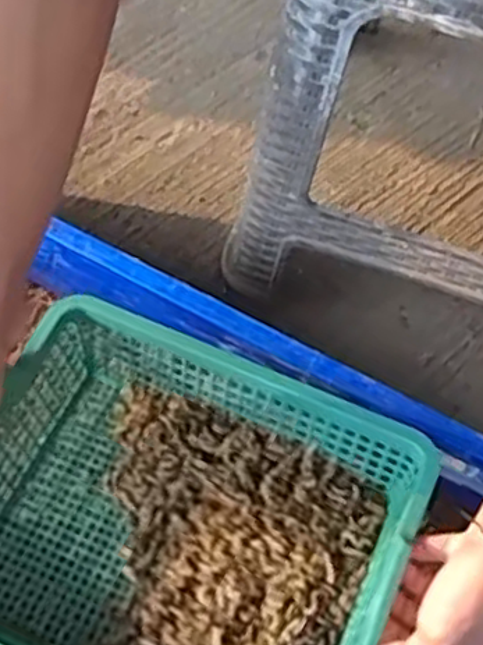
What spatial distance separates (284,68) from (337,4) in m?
0.083

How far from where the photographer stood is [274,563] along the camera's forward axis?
0.578m

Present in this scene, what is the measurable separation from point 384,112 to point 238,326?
1.408ft

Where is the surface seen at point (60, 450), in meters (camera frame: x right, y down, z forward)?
(-0.132, 0.093, 0.648)

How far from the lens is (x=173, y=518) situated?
23.84 inches

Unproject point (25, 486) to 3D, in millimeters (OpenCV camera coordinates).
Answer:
(-154, 117, 634)

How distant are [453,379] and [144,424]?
1.140 feet

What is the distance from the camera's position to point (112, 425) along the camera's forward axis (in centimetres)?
65.7

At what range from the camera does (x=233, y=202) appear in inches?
36.26

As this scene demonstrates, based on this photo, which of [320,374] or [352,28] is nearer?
[352,28]

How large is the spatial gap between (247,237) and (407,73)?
0.341 metres

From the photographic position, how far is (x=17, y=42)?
0.359 m

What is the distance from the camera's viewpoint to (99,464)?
2.112 feet

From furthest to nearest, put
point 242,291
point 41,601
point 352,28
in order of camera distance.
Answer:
point 242,291 > point 41,601 > point 352,28

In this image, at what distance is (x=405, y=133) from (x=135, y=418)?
49.4 centimetres

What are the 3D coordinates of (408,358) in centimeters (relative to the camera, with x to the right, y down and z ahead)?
(16.6, 3.6, 86.0)

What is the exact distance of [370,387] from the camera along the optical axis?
63.3cm

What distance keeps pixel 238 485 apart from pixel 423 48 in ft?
2.063

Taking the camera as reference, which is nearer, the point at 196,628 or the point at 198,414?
the point at 196,628

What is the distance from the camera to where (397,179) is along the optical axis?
36.88 inches

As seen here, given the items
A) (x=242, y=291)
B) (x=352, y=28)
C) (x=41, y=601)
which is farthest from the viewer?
(x=242, y=291)

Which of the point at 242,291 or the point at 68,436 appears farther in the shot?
the point at 242,291

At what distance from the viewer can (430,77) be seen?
992 mm
